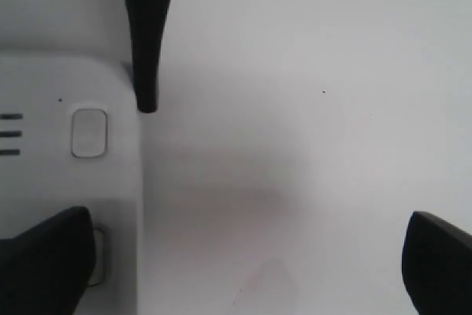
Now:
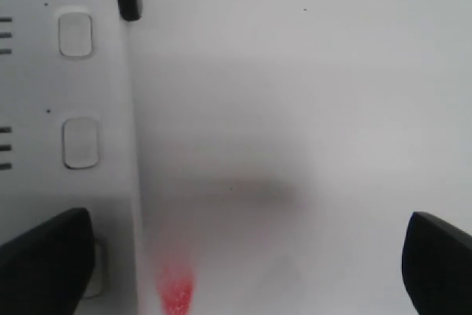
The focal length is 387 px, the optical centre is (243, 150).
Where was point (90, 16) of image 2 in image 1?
[105, 113]
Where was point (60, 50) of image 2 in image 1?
[72, 151]
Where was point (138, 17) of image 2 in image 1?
[155, 109]
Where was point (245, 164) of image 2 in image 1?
[260, 259]
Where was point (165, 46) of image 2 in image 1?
[180, 129]
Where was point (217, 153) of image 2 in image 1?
[232, 247]
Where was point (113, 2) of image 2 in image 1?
[131, 97]
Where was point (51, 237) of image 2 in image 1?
on the gripper
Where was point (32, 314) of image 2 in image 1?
on the gripper
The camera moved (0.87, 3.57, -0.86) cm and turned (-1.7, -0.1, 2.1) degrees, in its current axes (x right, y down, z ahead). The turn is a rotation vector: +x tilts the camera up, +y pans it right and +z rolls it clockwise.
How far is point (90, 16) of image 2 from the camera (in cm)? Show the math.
Match in image 1: (105, 113)
Lens distortion: small
With the camera's turn undone = (105, 113) rotated by (1.7, 0.1, -2.1) degrees = (104, 106)
Shift in y = 106 − 16 = 90 px
Pixels from centre = 106 − 150 = -44 px
Depth = (focal length × move down − pixels from centre × move ahead) / shift = (387 × 3.57 − (-44) × (-0.86)) / 90 = (1381.59 − 37.84) / 90 = 1343.75 / 90 = 14.9 cm
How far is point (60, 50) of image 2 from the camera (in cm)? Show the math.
Match in image 1: (72, 151)
Lens distortion: small
With the camera's turn undone = (72, 151) rotated by (1.7, 0.1, -2.1) degrees = (73, 146)
Shift in y = 146 − 50 = 96 px
Pixels from centre = 146 − 150 = -4 px
Depth = (focal length × move down − pixels from centre × move ahead) / shift = (387 × 3.57 − (-4) × (-0.86)) / 96 = (1381.59 − 3.44) / 96 = 1378.15 / 96 = 14.4 cm
